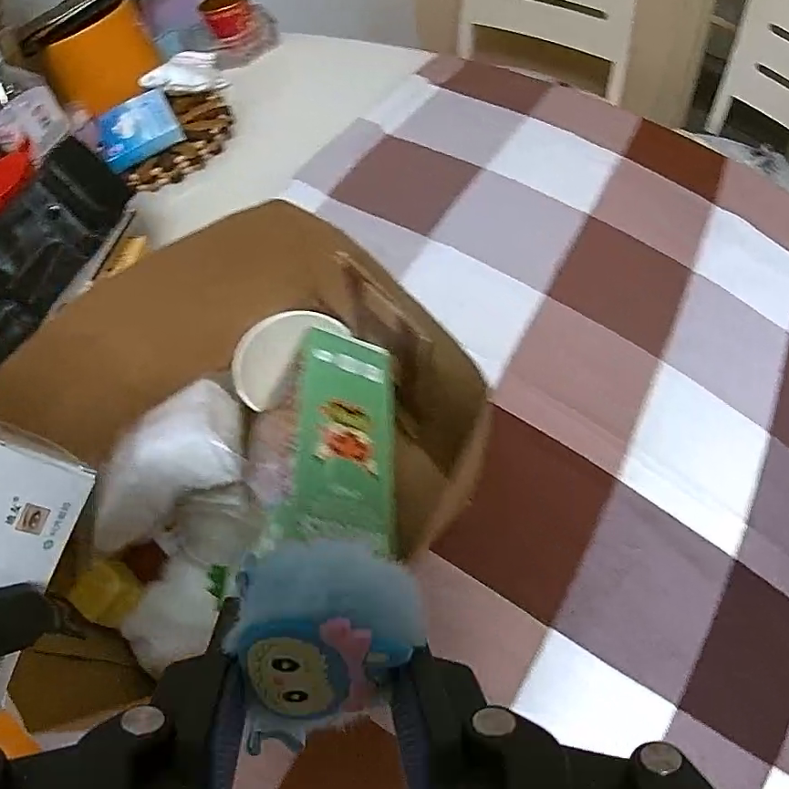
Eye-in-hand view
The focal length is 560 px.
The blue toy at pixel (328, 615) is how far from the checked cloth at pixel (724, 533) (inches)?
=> Roughly 13.1 inches.
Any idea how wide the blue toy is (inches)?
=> Roughly 1.4 inches.
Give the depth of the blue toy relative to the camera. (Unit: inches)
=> Roughly 3.7 inches.
